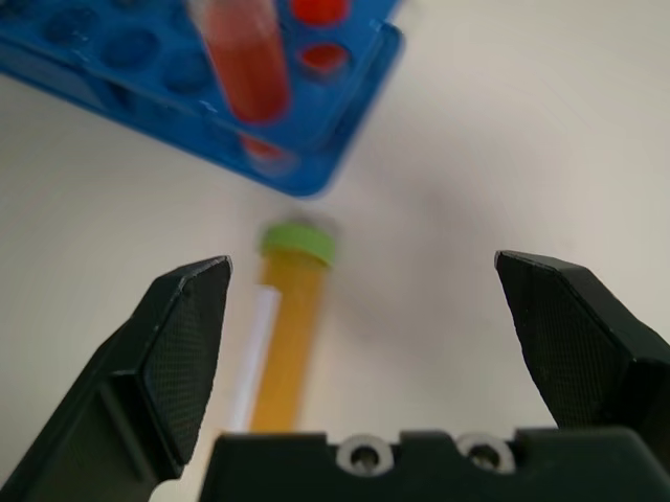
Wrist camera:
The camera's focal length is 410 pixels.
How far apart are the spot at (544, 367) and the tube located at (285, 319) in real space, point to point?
Around 11.5 cm.

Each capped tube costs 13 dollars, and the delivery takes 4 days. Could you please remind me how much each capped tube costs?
Each capped tube costs 13 dollars.

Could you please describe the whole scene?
A tube with a green cap and orange-yellow body lies on a pale surface, with a white strip along its side. Above it is part of a blue rack with round holes, holding a clear tube with red contents. The black jaws of a gripper are visible at the lower left and right, and the view is somewhat blurry.

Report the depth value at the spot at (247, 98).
Maybe 17.1 cm.

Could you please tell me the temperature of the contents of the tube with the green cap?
Sorry, I can't tell from the photo.

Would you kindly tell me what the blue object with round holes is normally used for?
Holding test tubes upright.

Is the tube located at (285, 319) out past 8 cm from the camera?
yes

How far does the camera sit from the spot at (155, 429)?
Depth: 6.5 cm.

